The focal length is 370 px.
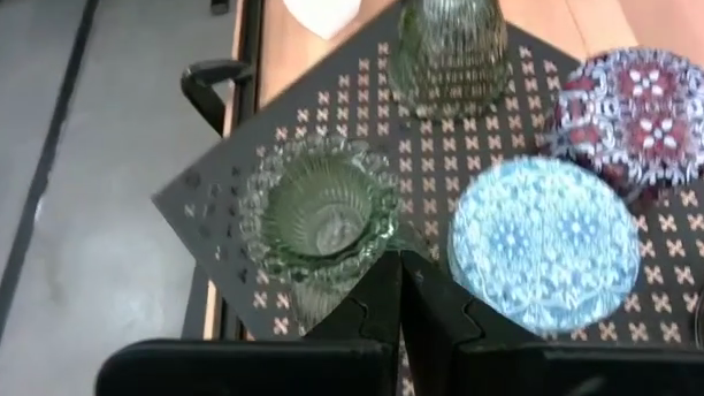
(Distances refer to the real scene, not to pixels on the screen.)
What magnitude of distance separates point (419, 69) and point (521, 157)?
0.219 ft

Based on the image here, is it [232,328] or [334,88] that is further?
[232,328]

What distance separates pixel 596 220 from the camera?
125mm

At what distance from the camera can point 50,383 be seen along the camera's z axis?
116.2cm

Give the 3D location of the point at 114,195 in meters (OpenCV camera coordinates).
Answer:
(-0.892, -0.010, 1.413)

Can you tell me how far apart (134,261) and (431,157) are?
54.19 inches

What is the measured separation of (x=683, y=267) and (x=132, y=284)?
4.710ft

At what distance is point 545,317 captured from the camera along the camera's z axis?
116 mm

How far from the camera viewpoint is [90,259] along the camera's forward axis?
4.322 ft

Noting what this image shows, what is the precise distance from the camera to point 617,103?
0.454 feet

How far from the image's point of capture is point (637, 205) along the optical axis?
143 mm

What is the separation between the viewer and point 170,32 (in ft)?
5.66

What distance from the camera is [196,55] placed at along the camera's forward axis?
1643 millimetres

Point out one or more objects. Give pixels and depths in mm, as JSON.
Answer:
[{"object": "purple cup", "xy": [647, 106], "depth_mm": 136}, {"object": "blue cup", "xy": [543, 238], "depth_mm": 126}]

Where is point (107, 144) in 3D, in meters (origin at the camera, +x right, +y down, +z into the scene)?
(-0.983, -0.215, 1.515)

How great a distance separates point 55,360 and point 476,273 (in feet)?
5.01

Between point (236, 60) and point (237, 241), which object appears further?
point (236, 60)

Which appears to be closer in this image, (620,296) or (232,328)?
(620,296)
